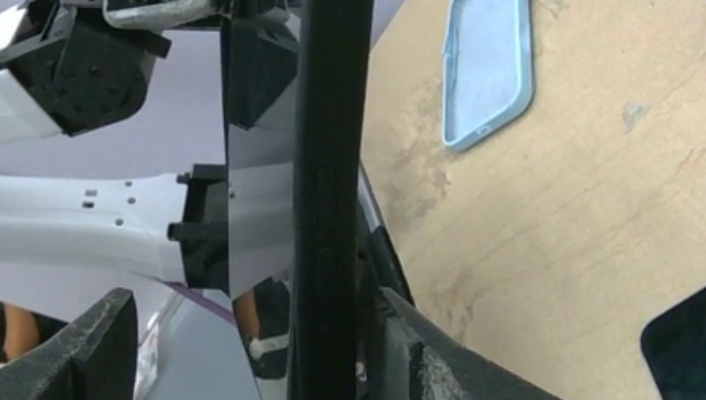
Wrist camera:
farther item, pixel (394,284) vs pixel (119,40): pixel (394,284)
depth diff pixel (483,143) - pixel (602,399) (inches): 6.1
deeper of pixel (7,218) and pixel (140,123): pixel (140,123)
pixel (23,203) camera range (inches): 17.5
